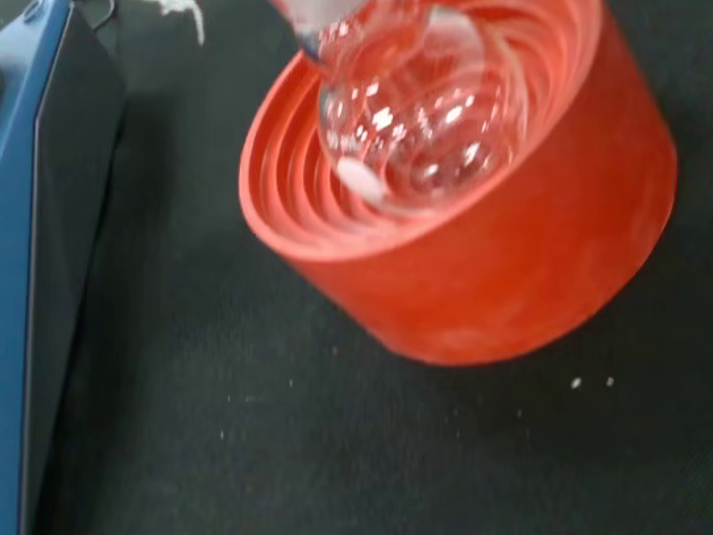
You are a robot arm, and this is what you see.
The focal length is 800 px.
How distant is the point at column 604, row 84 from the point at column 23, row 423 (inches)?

7.4 in

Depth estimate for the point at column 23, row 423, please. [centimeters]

24.1 cm

